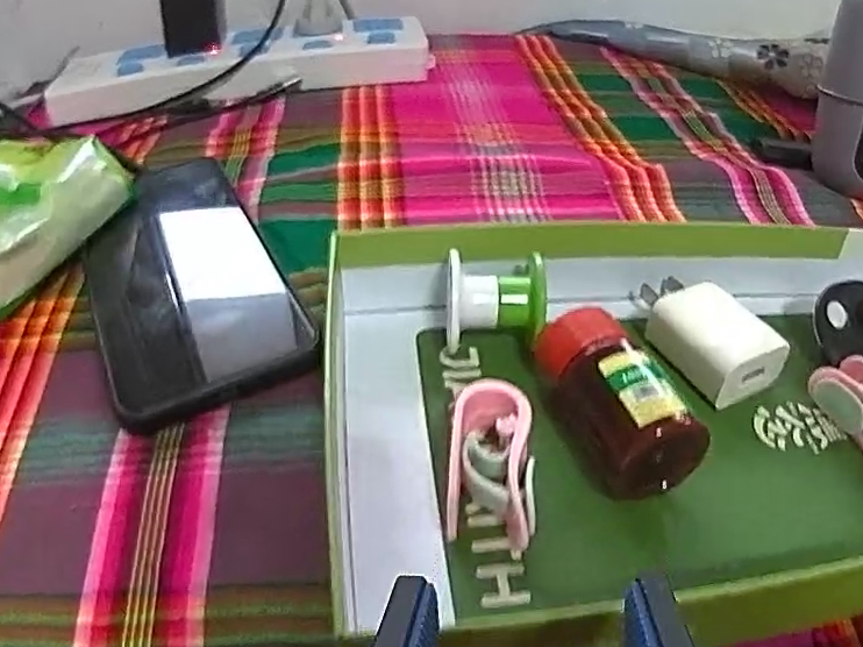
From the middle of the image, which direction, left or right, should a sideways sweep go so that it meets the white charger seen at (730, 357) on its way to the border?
right
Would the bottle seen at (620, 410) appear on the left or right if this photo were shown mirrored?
left
